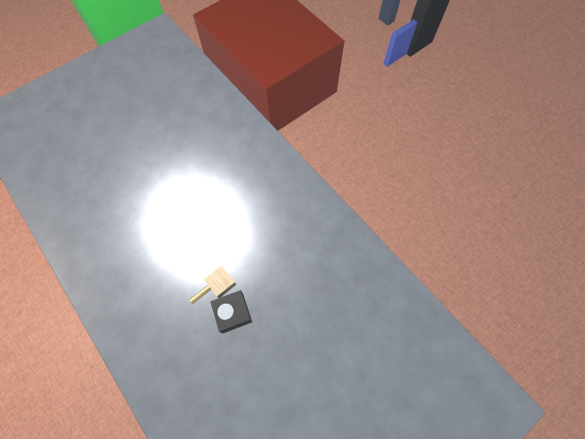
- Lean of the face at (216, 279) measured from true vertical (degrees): 90°
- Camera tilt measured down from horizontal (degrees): 67°
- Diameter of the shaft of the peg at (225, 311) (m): 0.040 m
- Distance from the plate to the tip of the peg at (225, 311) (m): 0.008 m
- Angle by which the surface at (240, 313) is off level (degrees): 0°
